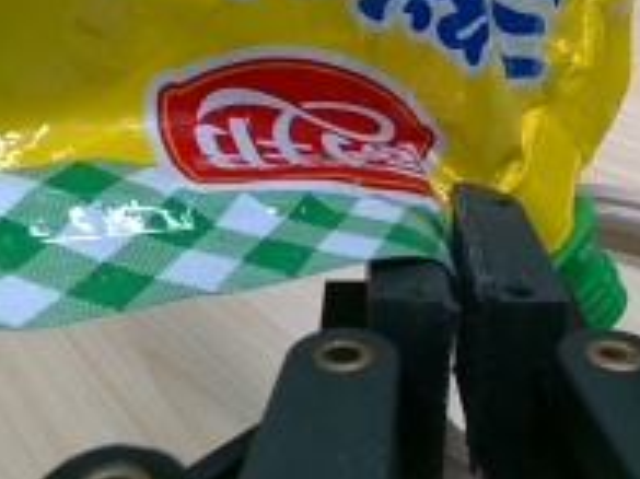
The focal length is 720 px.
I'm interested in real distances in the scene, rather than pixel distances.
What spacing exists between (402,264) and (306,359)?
20mm

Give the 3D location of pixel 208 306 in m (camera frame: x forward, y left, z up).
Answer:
(0.268, 0.040, -0.024)

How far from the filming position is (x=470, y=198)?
0.095m

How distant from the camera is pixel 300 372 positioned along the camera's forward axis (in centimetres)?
7.0

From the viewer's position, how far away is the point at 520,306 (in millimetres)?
74

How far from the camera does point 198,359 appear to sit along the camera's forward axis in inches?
9.80

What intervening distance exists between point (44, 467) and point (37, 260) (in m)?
0.172

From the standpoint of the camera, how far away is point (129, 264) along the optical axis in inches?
3.06

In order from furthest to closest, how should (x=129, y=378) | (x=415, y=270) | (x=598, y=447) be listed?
(x=129, y=378)
(x=415, y=270)
(x=598, y=447)

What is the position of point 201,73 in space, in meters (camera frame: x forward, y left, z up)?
(0.101, 0.016, 0.023)

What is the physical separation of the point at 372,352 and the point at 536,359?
1.8cm

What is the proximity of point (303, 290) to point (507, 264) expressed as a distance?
19.0 centimetres

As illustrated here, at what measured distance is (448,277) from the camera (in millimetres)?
84

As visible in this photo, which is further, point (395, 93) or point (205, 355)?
point (205, 355)

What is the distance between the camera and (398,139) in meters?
0.095

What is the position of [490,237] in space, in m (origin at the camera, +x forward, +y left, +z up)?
(0.086, -0.021, 0.000)

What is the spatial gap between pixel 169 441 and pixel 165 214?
0.160 meters

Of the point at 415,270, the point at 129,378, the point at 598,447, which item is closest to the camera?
the point at 598,447

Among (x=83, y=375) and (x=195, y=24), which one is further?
(x=83, y=375)

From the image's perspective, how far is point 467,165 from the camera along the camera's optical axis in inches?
4.07

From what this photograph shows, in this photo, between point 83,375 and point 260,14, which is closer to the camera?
point 260,14

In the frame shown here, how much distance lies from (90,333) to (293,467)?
22.3 centimetres

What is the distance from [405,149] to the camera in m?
0.095
